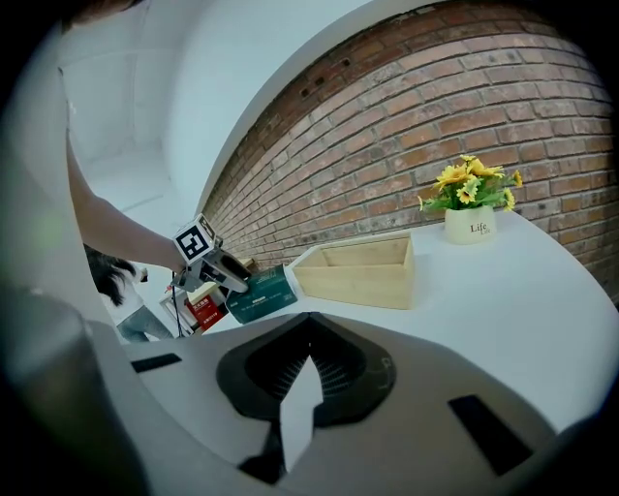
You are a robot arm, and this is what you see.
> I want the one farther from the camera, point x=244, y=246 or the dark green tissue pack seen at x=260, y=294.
Point x=244, y=246.
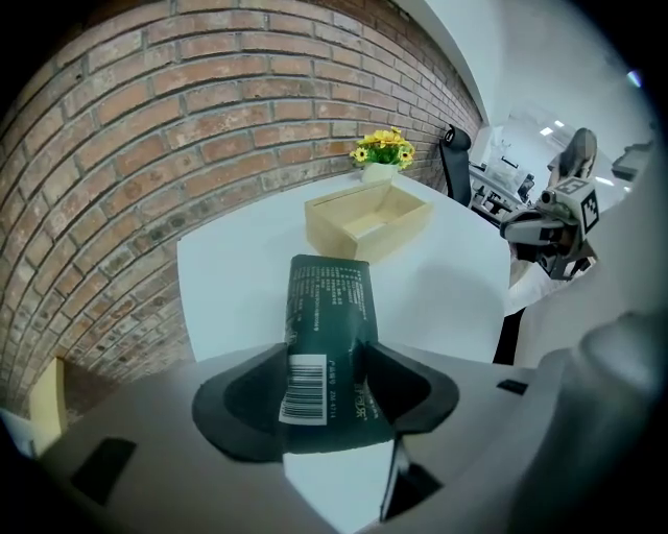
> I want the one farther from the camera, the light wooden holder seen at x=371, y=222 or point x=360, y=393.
The light wooden holder seen at x=371, y=222.
